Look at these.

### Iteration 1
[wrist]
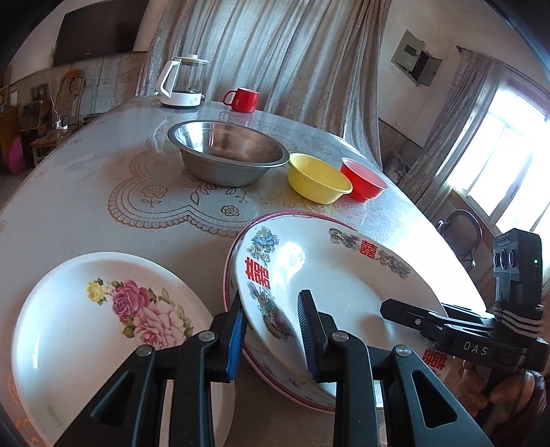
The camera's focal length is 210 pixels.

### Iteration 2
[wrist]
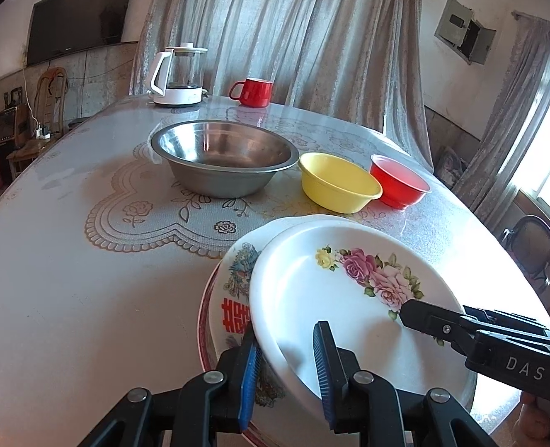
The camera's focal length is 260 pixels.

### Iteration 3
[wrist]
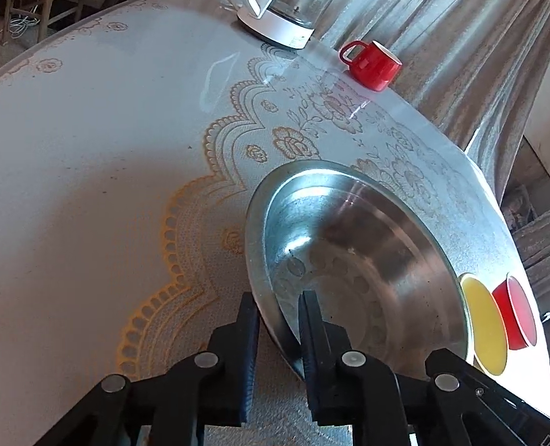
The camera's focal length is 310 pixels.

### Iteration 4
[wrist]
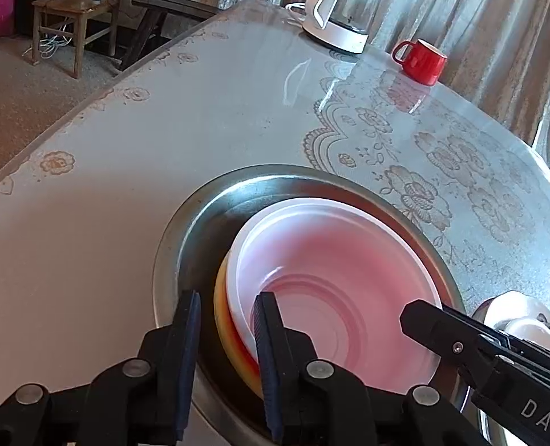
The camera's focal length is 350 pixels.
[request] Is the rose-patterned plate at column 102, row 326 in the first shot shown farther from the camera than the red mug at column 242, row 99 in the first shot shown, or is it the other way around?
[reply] the red mug
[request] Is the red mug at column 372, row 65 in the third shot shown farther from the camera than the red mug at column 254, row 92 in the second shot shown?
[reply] no
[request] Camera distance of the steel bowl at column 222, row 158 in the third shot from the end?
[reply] 33.2 cm
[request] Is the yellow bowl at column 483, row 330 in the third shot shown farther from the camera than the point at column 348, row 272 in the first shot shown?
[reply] yes
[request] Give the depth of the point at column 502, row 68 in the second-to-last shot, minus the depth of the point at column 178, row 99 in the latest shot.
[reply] 89.1 cm
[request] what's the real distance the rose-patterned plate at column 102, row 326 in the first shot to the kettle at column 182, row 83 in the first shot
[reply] 193.3 cm
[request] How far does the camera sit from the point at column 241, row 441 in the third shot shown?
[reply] 12.6 cm
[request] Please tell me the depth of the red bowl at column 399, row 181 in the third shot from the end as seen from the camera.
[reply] 33.5 cm
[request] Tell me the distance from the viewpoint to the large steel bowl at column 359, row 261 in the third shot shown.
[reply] 21.7 cm
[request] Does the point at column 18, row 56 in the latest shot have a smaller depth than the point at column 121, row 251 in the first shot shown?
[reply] no
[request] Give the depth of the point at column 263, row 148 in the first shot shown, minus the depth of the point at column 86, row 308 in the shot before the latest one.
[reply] 18.9 cm
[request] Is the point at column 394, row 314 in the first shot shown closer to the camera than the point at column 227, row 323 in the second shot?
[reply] no
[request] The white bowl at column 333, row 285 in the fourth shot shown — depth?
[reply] 21.0 cm
